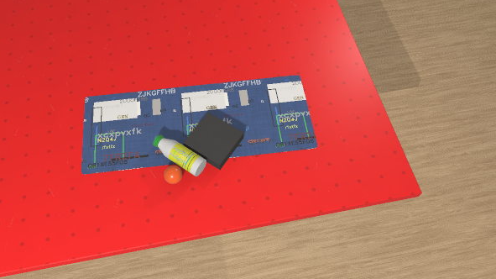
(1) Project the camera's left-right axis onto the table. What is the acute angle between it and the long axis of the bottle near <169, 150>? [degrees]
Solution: Approximately 33 degrees
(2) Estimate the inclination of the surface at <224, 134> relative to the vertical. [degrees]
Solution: Approximately 90 degrees
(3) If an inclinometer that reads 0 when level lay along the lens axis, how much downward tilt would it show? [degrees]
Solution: Approximately 62 degrees
